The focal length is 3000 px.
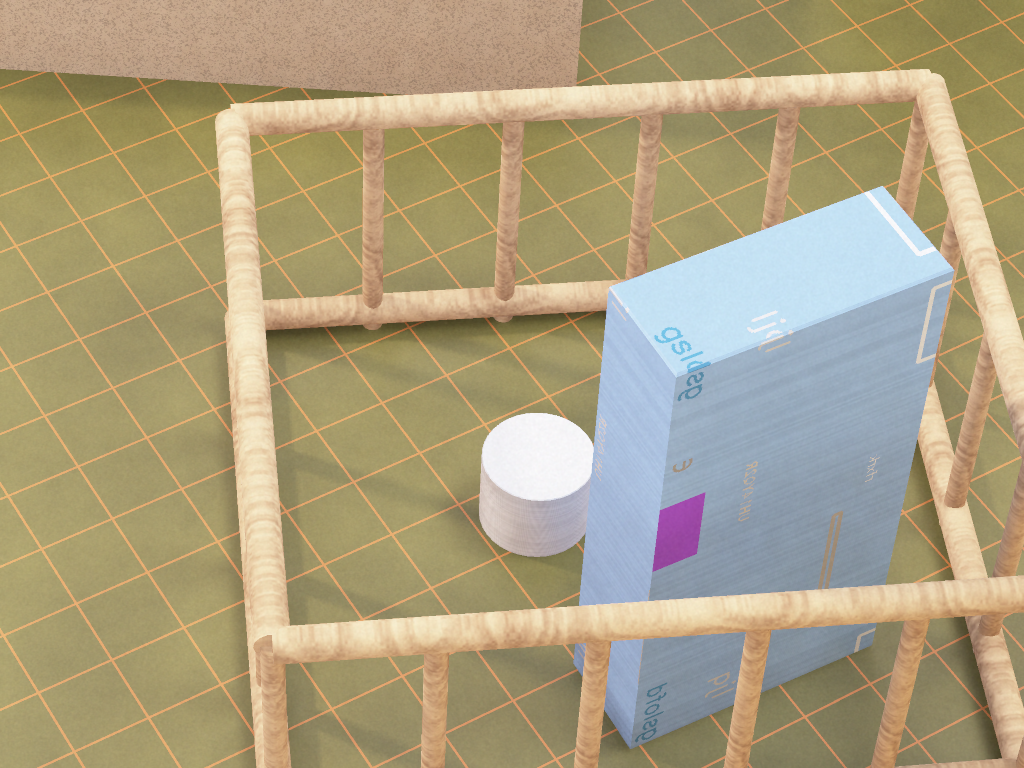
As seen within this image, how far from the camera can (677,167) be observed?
1.16m

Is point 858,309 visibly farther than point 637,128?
No

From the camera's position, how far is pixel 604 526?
0.94 m

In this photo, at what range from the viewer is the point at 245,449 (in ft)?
3.01

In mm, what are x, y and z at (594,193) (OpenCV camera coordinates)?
(32, -73, 1153)

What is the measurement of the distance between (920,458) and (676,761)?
161mm

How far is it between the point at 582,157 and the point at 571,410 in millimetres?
130

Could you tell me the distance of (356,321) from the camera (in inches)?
43.09

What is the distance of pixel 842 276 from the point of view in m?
0.87

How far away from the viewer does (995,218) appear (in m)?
1.15

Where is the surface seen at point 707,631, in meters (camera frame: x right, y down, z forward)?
(0.058, 0.073, 0.885)

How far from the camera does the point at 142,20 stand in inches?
45.76

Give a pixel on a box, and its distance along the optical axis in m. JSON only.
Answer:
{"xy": [757, 442], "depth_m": 0.889}

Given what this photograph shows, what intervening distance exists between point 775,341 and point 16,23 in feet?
1.41

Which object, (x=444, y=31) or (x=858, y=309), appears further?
(x=444, y=31)

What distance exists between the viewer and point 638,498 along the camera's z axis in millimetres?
901

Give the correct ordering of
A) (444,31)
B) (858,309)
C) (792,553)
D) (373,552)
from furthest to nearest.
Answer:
(444,31) > (373,552) > (792,553) > (858,309)

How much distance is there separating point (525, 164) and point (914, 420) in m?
0.28
